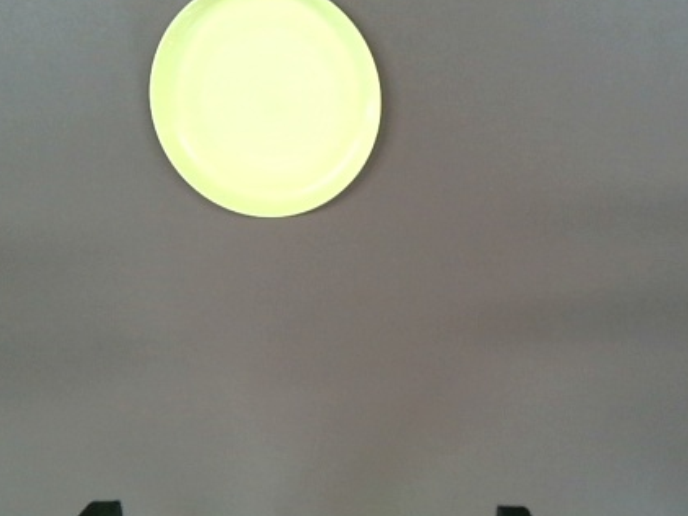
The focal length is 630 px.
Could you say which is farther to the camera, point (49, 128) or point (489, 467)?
point (489, 467)

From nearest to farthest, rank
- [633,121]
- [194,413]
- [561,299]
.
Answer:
1. [633,121]
2. [561,299]
3. [194,413]

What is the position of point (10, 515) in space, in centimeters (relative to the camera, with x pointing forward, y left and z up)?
(66.0, 35.5, -27.4)

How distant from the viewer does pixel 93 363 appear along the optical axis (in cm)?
60.4

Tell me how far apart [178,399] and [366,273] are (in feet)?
0.734

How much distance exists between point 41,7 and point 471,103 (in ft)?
1.157

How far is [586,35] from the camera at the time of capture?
0.508 metres

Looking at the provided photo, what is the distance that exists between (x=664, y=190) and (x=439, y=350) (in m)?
0.243

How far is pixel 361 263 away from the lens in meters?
0.569

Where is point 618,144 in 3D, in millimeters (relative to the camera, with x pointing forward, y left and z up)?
(532, -233, 96)

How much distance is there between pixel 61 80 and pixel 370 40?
0.256 m

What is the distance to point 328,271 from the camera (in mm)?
572

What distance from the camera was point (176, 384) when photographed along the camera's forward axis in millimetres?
609

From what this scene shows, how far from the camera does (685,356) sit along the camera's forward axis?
23.18 inches

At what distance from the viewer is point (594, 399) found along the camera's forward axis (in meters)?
0.604

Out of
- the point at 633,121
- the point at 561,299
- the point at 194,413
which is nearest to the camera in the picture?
the point at 633,121

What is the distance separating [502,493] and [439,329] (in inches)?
7.95

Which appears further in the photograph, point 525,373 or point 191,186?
point 525,373

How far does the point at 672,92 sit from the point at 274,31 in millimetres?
329

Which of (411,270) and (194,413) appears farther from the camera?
(194,413)

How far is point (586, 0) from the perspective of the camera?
1.642 ft

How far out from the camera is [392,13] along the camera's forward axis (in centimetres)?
50.7

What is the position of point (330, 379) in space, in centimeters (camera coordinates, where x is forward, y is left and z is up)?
(60.4, 1.3, -11.7)
